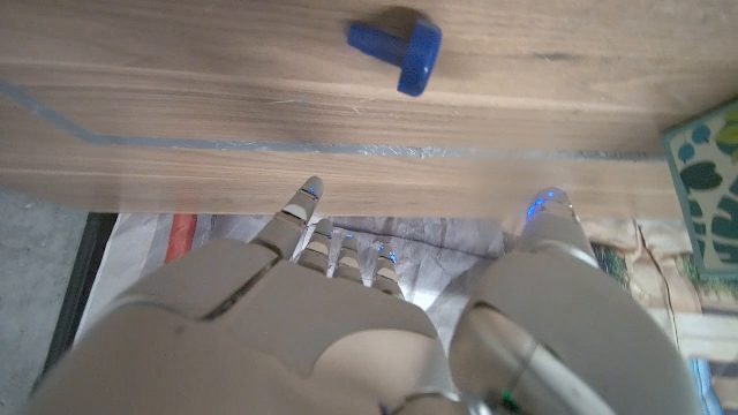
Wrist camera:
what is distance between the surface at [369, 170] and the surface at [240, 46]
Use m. 0.181 m
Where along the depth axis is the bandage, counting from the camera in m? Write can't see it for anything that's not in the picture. can't see it
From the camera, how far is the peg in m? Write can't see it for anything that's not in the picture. 0.144 m
